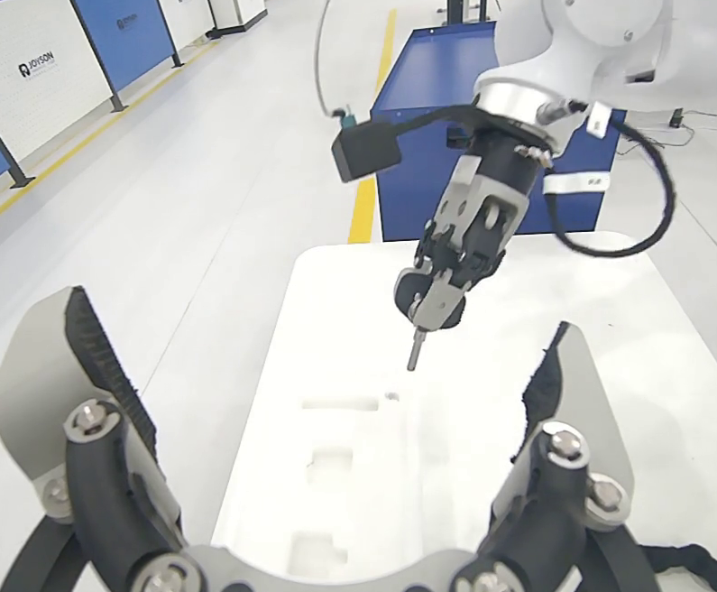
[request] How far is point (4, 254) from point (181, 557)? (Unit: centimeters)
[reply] 284.7 centimeters
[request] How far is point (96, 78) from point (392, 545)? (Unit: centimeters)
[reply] 447.1 centimeters
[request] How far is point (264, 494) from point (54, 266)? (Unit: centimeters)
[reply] 213.3 centimeters
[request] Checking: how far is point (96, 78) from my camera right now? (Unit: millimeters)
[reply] 3569 millimeters
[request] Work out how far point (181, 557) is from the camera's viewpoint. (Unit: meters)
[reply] 0.061 meters
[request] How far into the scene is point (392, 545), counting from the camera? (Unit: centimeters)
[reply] 40.0 centimeters
